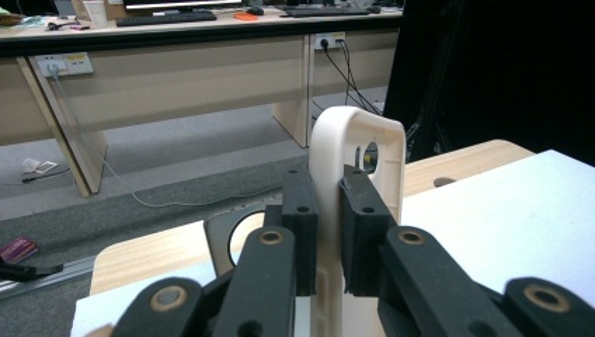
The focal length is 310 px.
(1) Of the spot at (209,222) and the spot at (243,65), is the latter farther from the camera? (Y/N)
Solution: Y.
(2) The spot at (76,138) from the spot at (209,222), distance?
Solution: Roughly 155 cm.
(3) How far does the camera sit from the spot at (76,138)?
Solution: Roughly 141 cm.
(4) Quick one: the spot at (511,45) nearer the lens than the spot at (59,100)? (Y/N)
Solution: Y.
